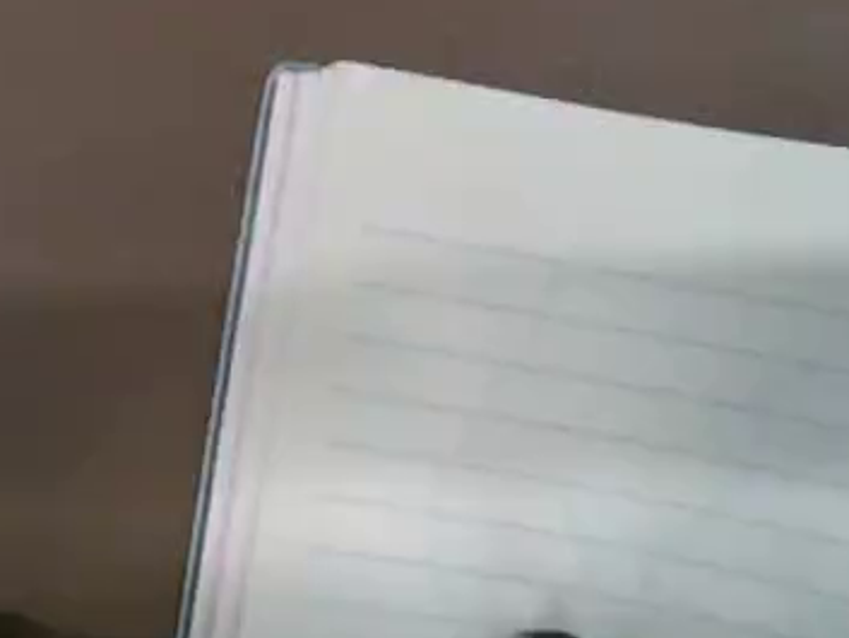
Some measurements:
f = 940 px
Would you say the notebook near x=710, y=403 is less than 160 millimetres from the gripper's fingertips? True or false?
true
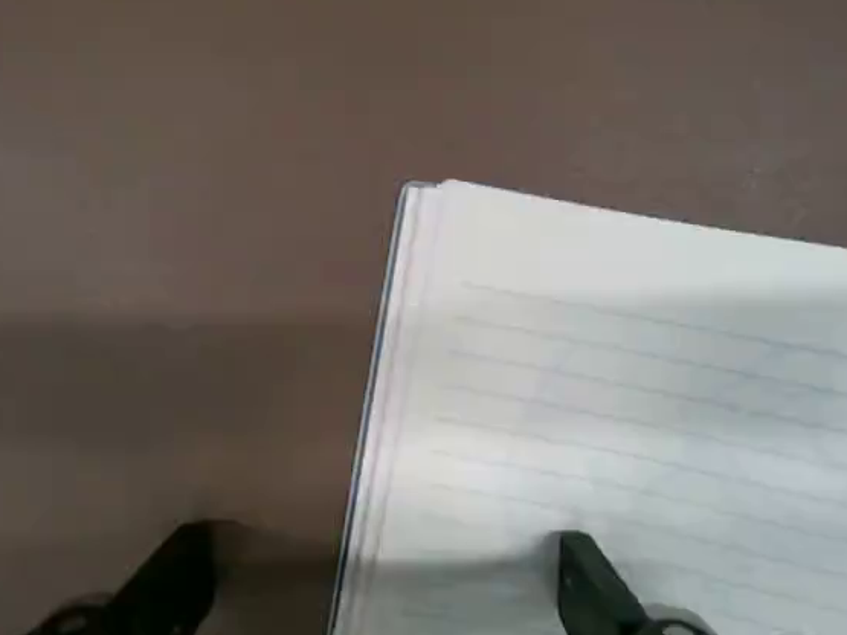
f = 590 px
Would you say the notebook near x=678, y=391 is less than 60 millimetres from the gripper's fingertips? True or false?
false
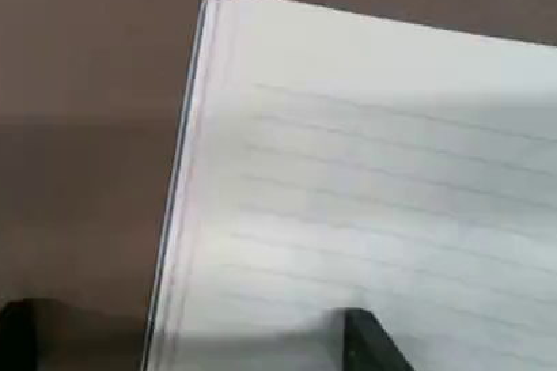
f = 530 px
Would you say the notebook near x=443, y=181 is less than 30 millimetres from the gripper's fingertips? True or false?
false
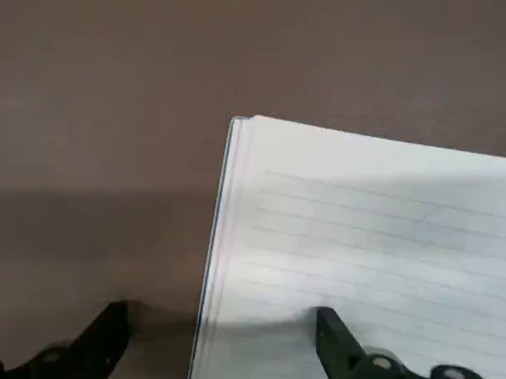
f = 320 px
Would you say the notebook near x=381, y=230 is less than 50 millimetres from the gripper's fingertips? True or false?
false
